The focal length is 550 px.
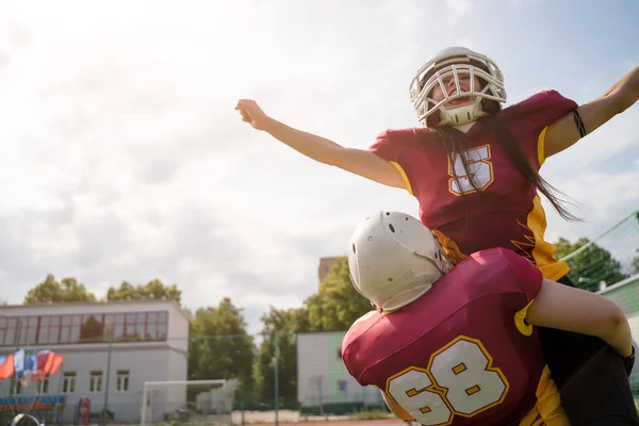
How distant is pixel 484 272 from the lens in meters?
1.63

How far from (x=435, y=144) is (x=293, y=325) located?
57.5 metres

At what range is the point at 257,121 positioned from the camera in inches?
110

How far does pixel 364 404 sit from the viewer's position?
2878cm

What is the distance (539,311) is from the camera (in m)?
1.66

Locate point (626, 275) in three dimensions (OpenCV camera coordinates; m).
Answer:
(4.70, 0.95, 8.36)

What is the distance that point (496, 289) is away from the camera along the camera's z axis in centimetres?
160

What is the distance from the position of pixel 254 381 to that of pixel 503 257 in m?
52.9

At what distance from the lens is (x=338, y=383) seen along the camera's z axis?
31.9 meters

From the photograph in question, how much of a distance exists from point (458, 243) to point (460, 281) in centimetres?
45

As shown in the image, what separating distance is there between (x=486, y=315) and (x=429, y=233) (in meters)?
0.35

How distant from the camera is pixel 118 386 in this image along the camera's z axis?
118 ft

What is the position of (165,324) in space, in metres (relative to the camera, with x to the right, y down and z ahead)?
(-10.53, 7.61, 37.38)

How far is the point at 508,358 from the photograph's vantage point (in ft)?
5.38

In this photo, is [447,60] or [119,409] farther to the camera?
[119,409]

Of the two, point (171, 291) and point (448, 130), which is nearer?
point (448, 130)

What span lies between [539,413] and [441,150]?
1.03 m

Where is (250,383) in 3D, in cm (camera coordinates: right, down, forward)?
(-649, 1616, 5166)

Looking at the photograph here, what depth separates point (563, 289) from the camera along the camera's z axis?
1667mm

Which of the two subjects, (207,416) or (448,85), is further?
(207,416)

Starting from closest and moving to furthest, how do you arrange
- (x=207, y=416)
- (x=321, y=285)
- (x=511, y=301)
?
(x=511, y=301) < (x=207, y=416) < (x=321, y=285)

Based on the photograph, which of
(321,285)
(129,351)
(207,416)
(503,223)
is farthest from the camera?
(321,285)

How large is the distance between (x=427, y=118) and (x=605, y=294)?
747 centimetres
